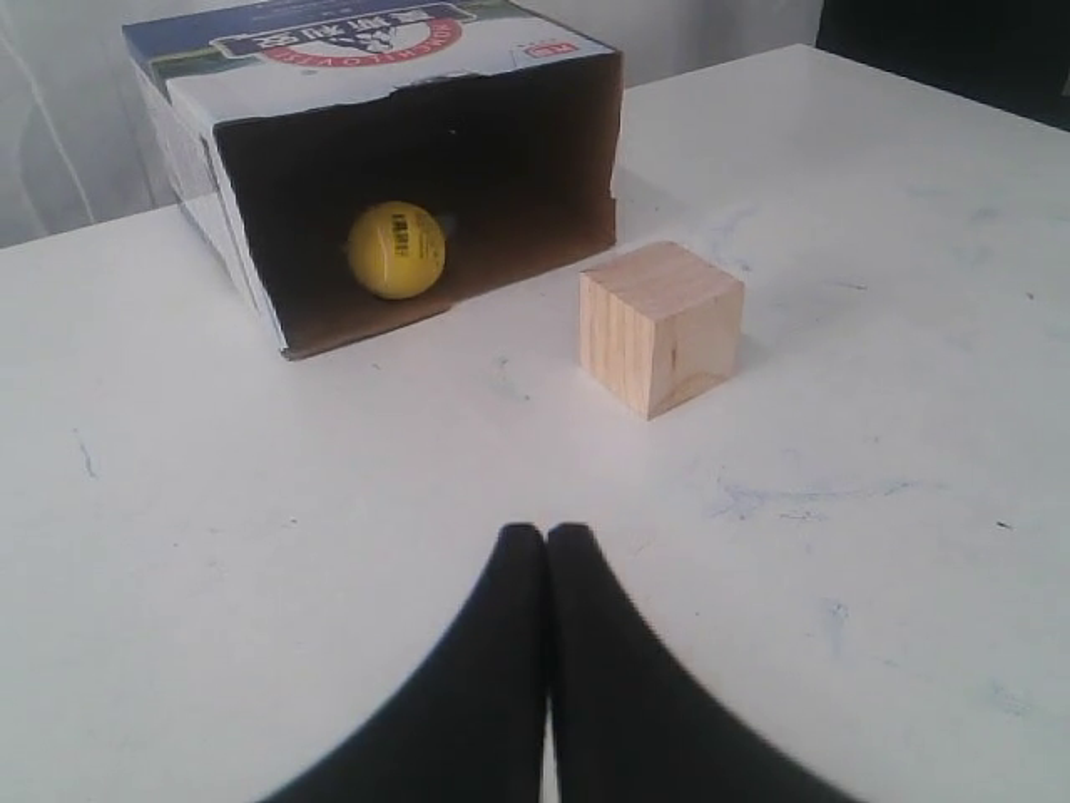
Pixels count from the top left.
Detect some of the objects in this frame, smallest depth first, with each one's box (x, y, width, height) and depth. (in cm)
- wooden cube: [580, 243, 164, 175], 39.1 cm
- open cardboard box: [127, 0, 495, 358], 39.7 cm
- yellow ball: [346, 201, 100, 98], 48.6 cm

